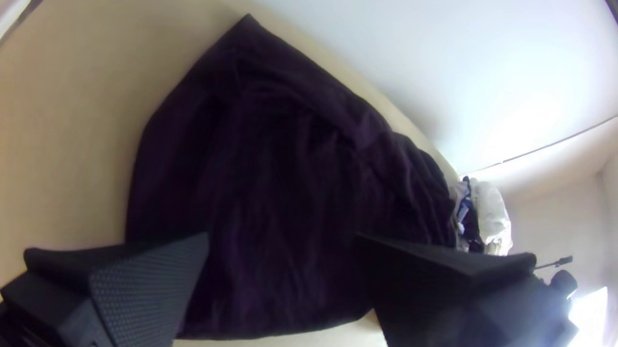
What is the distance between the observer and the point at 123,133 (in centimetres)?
15.9

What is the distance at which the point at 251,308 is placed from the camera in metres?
0.186

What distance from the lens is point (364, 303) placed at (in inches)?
10.44

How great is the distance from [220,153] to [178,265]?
149 millimetres

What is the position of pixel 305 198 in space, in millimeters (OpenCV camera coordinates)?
(-4, 27, 265)

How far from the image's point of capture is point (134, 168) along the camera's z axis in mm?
159

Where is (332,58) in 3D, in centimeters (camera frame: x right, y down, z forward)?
(4.7, -21.0, 41.9)

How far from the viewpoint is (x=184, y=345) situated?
14.5 centimetres

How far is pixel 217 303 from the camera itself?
16.8cm

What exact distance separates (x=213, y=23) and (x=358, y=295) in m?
0.387

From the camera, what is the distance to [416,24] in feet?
1.452

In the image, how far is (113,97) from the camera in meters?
0.158

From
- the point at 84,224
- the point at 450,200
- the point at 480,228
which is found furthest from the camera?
the point at 480,228

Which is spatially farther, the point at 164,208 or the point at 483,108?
the point at 483,108

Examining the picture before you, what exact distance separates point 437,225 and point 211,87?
403 mm

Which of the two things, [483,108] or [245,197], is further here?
[483,108]

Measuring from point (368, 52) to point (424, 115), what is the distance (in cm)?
33.4

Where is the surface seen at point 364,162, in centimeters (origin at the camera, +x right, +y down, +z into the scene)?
(8.2, -1.6, 35.9)

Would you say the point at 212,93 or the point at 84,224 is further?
the point at 212,93

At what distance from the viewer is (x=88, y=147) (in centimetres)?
13.5

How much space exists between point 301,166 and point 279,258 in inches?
4.10

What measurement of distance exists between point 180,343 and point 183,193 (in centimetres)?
12.6

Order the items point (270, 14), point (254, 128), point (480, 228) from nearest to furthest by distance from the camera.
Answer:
point (254, 128) < point (270, 14) < point (480, 228)
